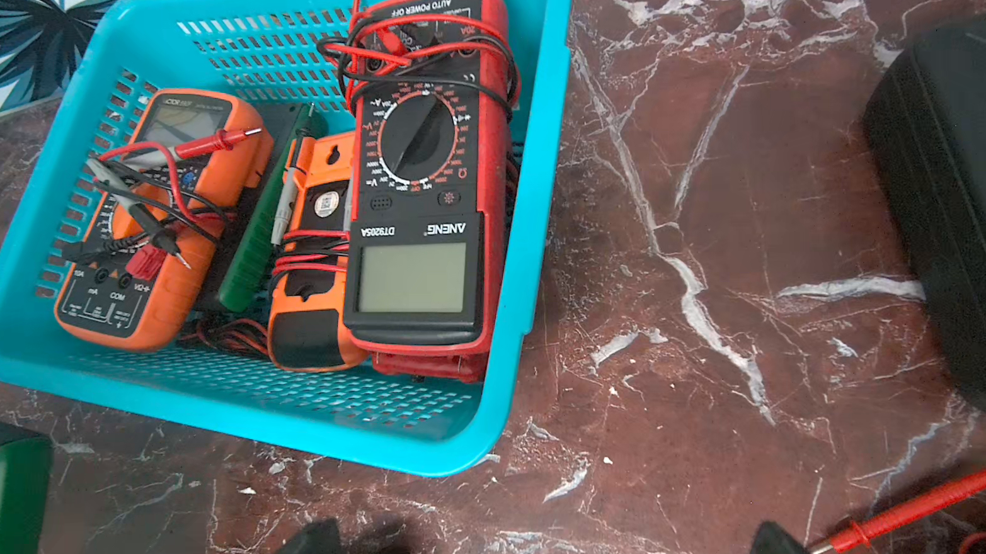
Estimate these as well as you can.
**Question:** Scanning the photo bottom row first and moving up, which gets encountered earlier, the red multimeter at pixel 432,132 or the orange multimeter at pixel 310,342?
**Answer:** the orange multimeter

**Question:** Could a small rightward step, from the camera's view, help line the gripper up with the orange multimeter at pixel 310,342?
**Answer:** no

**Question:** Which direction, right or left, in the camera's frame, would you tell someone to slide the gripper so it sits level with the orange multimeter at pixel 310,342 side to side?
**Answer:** left

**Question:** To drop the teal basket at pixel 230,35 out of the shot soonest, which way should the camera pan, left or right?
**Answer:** right

